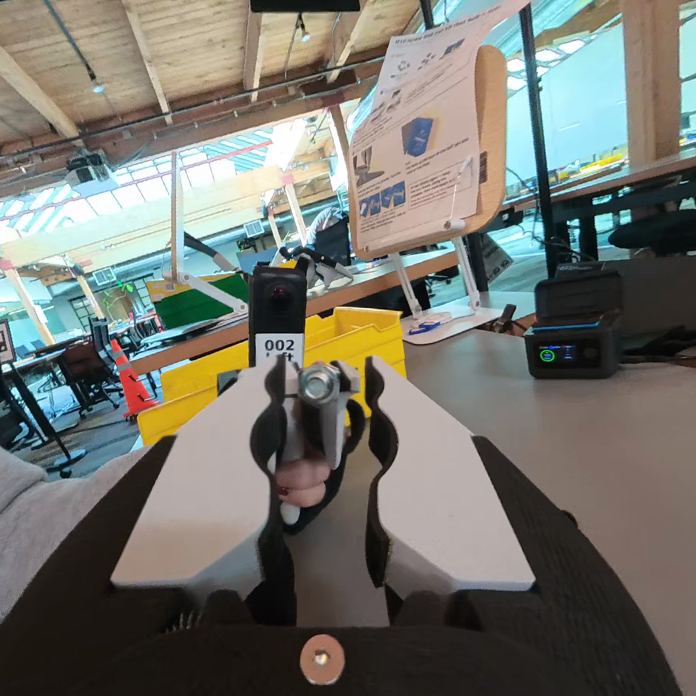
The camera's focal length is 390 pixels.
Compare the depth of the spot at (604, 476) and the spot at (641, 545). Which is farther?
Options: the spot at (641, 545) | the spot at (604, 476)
the spot at (604, 476)
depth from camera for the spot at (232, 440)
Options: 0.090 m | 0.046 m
0.090 m
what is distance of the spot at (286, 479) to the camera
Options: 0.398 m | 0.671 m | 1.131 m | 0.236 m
0.236 m
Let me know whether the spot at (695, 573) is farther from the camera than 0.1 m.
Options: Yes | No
Yes
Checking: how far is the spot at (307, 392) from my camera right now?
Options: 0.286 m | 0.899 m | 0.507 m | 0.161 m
0.161 m
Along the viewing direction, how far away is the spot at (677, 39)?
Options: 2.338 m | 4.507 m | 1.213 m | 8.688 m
2.338 m
